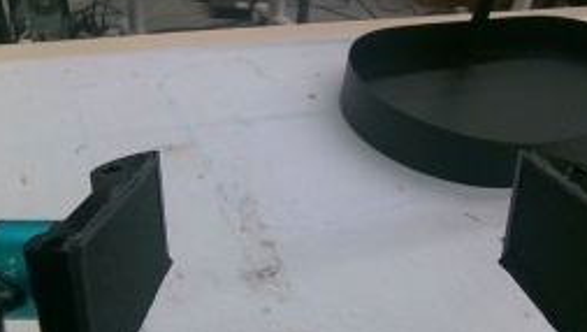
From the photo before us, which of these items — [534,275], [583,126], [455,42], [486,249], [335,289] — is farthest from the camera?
[455,42]

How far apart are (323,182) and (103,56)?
0.637 ft

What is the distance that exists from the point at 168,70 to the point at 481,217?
0.224 meters

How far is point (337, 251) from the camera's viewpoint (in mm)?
225

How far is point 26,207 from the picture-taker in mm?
226

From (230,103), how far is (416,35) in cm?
15.6

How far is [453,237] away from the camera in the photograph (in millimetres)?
241

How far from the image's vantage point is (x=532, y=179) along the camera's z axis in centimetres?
9.8

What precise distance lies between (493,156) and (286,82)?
15.0 cm

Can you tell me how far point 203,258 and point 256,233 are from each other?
2.8 cm

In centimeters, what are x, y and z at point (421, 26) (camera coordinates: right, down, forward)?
(9.5, -10.4, 37.9)

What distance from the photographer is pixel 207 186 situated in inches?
9.91

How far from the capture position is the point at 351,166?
28.0 cm

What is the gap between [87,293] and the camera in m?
0.073

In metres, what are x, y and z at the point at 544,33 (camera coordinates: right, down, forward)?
(0.220, -0.116, 0.444)

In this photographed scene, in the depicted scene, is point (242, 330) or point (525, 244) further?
point (242, 330)

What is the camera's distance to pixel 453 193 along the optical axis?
26.9cm

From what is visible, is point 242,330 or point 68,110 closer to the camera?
point 242,330

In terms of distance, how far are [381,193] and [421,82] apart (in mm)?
141

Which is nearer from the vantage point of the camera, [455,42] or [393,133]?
[393,133]

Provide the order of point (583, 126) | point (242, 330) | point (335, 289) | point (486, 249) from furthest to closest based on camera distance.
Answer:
point (583, 126) > point (486, 249) > point (335, 289) > point (242, 330)

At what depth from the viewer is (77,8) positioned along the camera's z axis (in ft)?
6.387

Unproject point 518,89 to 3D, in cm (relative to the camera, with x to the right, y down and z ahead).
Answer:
(17.1, -5.8, 38.3)
